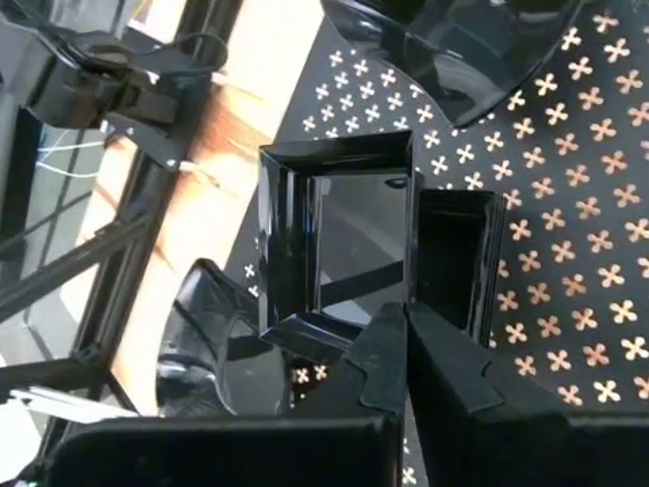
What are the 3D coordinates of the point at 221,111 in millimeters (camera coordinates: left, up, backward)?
(113, 146, -500)

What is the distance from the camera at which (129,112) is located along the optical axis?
0.49m

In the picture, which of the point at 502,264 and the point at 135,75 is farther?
the point at 135,75

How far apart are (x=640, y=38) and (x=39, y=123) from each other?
885 mm

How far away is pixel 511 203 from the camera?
14.9cm

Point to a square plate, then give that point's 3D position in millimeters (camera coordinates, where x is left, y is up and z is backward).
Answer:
(334,230), at (-4, 4, -137)

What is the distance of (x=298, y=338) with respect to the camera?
0.434 ft

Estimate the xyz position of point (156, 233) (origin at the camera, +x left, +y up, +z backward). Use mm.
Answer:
(205, 13, -564)

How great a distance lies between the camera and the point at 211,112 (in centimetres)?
51.1

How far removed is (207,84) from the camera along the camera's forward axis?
0.50m

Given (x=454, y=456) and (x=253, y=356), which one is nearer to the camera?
(x=454, y=456)

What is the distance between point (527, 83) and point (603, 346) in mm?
91

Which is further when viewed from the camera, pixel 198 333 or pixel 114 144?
pixel 114 144

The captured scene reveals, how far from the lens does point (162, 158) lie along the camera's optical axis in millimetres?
523

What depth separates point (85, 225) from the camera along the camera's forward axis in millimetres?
678

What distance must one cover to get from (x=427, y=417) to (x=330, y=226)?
7.0cm

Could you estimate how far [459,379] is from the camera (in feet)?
0.21

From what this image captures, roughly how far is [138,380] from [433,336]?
0.58 meters
